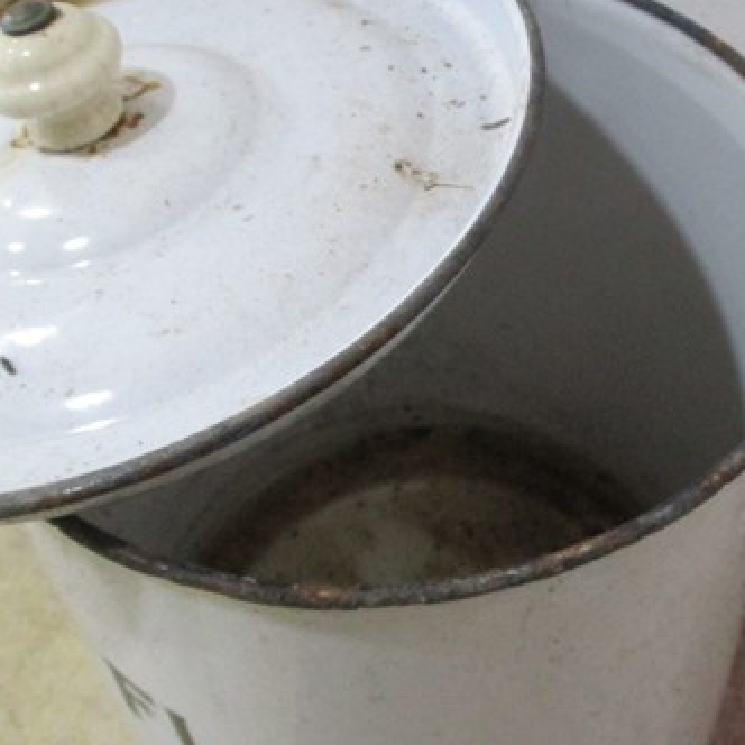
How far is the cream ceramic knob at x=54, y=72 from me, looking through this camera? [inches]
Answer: 18.8 inches
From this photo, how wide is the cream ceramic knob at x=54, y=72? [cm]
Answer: 4.3 centimeters
